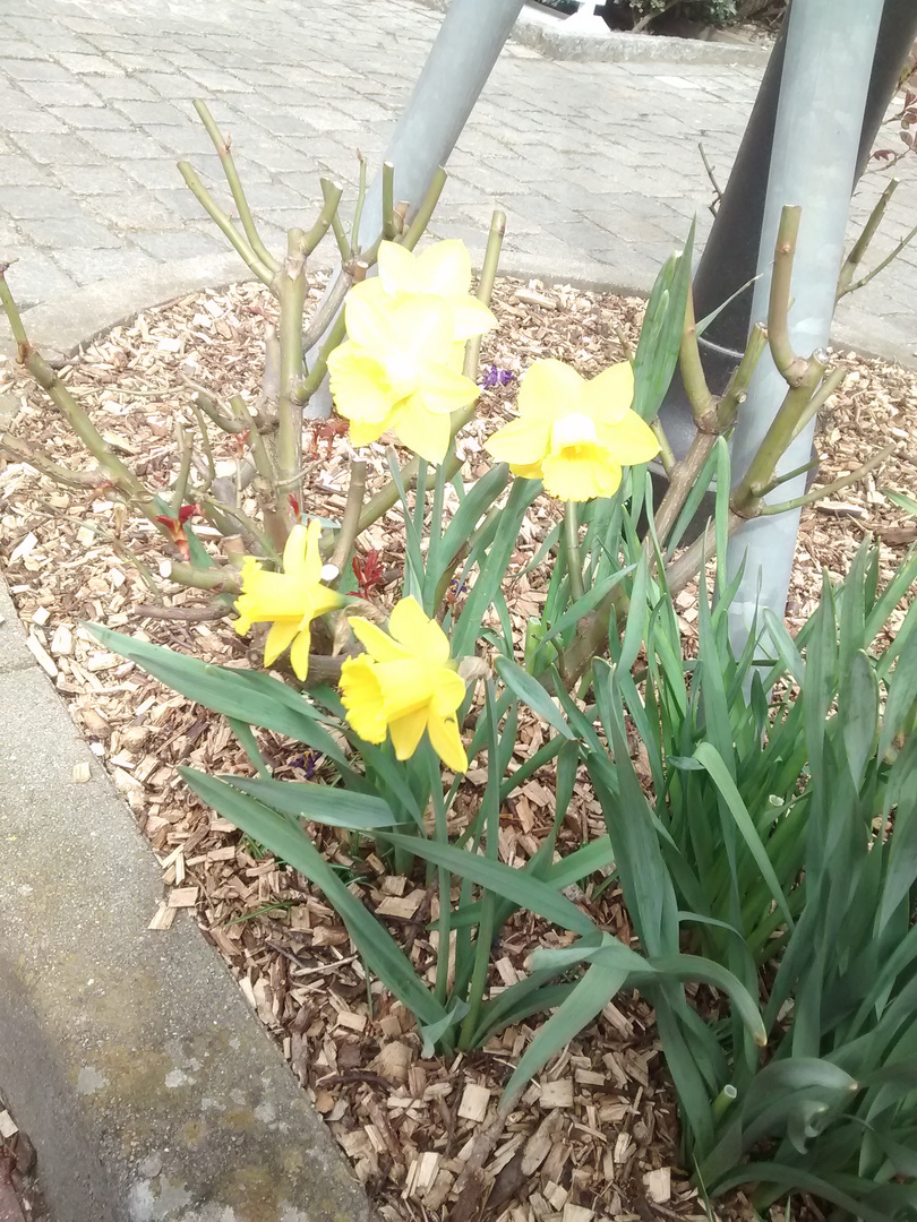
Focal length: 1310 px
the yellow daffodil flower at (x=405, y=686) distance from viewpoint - 66.3 cm
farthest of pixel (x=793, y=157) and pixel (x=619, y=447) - Pixel (x=793, y=157)
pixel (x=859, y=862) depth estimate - 72.5 cm
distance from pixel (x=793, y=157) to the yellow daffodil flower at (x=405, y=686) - 55.5 cm
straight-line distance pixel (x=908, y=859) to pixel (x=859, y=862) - 3.8 cm
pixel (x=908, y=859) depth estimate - 69.1 cm
